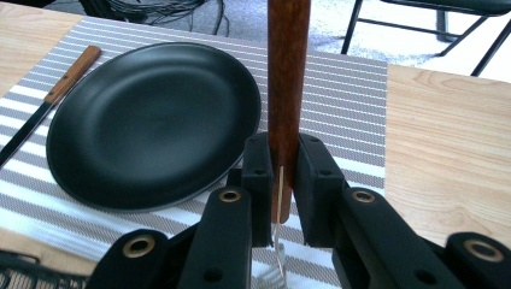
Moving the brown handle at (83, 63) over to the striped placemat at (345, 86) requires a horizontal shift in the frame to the right.
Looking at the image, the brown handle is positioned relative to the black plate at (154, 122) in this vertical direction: up.
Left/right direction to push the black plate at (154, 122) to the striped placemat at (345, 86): right.
